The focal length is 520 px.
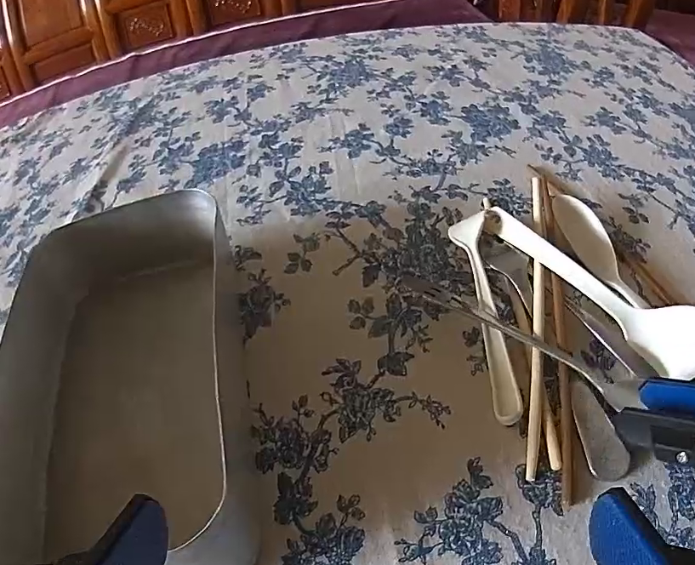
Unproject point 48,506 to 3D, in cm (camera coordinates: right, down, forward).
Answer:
(-15.2, 10.6, 21.3)

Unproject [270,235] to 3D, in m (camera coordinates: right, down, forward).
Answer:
(-0.050, -0.031, 0.338)

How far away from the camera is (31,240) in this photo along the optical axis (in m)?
0.385

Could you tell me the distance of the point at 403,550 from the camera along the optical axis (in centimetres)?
18.8

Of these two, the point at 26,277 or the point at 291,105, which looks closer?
the point at 26,277

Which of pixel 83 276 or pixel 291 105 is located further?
pixel 291 105

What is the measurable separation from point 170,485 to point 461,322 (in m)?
0.168

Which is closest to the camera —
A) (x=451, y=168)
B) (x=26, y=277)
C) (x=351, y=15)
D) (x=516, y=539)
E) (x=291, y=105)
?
(x=516, y=539)

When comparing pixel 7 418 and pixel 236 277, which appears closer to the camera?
pixel 7 418

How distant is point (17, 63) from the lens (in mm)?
1098

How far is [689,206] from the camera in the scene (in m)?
0.326

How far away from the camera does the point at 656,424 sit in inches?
6.91

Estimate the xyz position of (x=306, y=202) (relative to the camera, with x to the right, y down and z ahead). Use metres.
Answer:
(-0.028, -0.055, 0.359)

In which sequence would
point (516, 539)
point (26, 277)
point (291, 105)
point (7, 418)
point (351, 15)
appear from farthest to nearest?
point (351, 15) → point (291, 105) → point (26, 277) → point (7, 418) → point (516, 539)

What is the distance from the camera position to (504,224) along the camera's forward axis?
28.9 cm

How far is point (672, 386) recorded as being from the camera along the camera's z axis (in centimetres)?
19.2

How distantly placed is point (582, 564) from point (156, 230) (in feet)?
0.937

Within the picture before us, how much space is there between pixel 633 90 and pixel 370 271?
389mm

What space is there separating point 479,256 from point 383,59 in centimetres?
35.2

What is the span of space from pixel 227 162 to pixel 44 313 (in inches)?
7.84

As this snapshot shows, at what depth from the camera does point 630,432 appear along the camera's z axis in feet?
0.619

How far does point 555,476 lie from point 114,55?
1334 millimetres

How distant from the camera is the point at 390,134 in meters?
0.418
